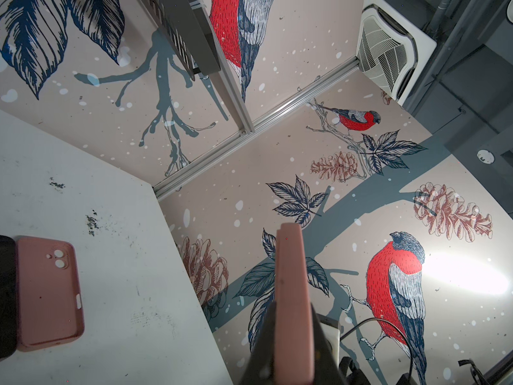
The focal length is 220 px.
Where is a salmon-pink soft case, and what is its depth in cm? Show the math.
Location: (51, 324)
Opposite edges: (49, 239), (50, 346)
Apparent size = √((50 - 49)² + (346 - 239)²) = 107 px
True size ≈ 15.2 cm
Depth = focal length × true size / apparent size = 220 × 15.2 / 107 = 31.3 cm
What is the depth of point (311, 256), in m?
0.70
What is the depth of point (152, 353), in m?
0.41
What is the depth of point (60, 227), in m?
0.38
